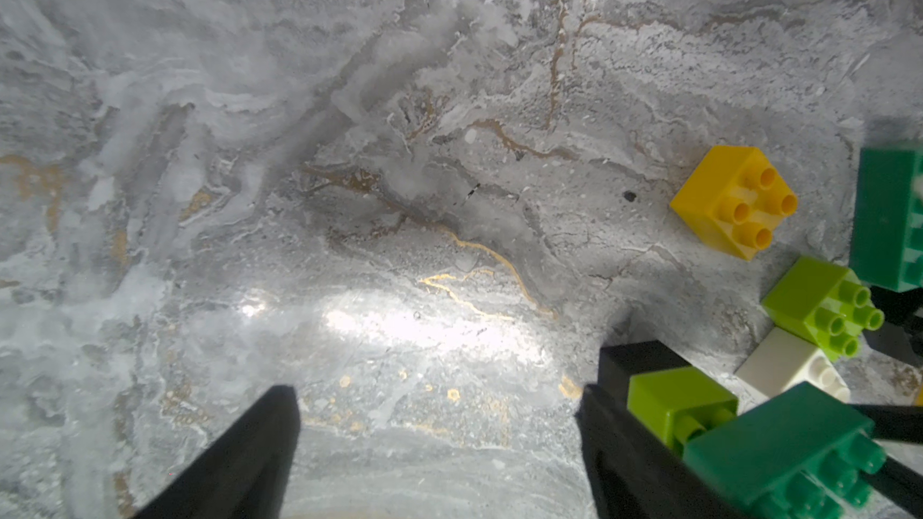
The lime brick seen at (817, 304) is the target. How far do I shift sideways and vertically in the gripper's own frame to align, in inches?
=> Right: 7 inches, down: 1 inch
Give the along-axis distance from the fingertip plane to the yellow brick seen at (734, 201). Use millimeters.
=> About 63 millimeters
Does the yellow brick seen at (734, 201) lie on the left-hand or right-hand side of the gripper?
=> Right
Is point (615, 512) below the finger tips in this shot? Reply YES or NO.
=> YES
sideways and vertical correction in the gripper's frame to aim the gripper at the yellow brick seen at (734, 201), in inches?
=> Right: 4 inches, up: 1 inch
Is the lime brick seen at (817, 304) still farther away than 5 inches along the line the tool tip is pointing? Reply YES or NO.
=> NO
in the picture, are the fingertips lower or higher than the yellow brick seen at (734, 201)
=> Lower
